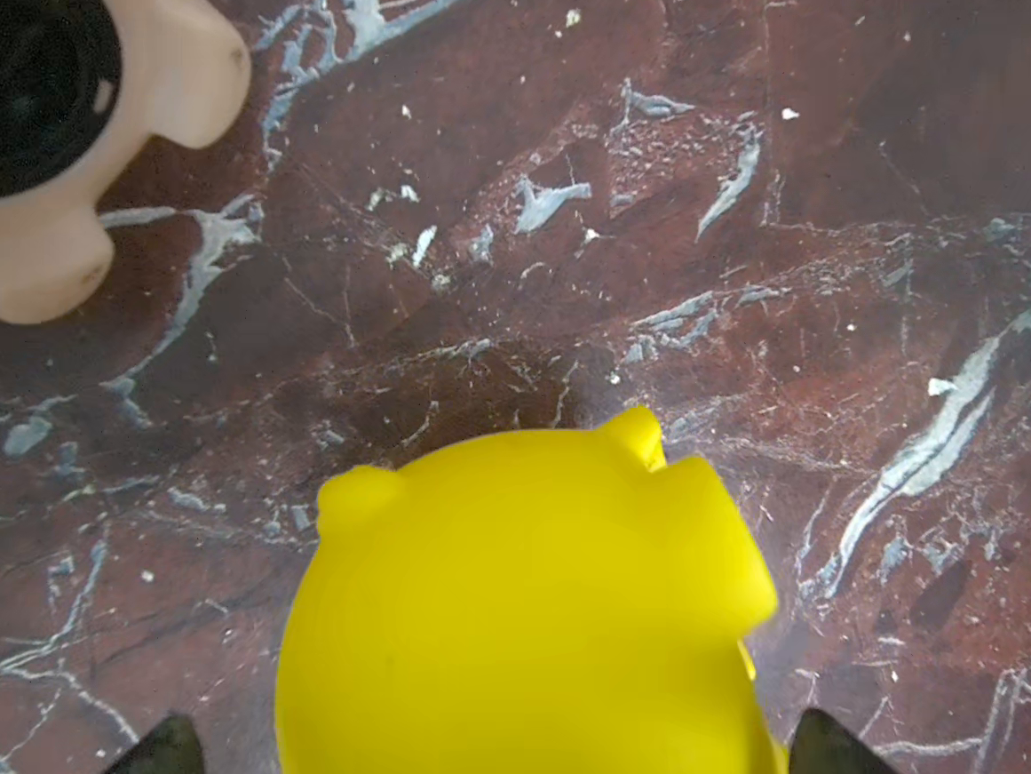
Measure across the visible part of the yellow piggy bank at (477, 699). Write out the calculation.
Physical span ≈ 8.2 cm
Endpoints: (275, 725), (753, 664)
Span in the image = sqrt((753 - 275)^2 + (725 - 664)^2) = 482 px
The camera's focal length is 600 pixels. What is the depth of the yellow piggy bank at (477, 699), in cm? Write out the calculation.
Distance from the camera = focal length * physical span / span in the image = 600 * 8.2 / 482 = 10.2 cm
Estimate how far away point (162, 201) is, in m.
0.164
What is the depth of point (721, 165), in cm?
18.9
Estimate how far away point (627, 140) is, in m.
0.183
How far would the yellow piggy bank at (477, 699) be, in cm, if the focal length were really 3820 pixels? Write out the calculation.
Distance from the camera = focal length * physical span / span in the image = 3820 * 8.2 / 482 = 65.0 cm
